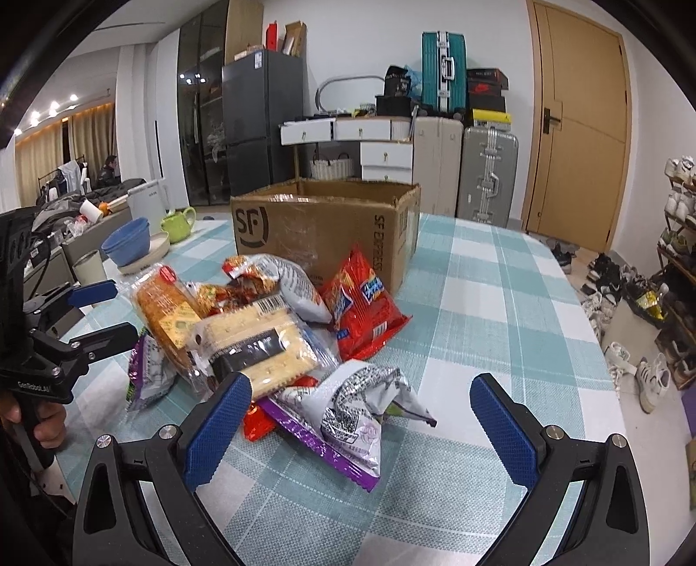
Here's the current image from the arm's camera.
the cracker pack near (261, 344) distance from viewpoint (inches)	6.8
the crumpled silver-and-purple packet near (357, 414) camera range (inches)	5.5
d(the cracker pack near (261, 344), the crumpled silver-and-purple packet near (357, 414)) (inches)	3.2
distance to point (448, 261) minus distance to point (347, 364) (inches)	9.5
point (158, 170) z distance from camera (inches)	103.9
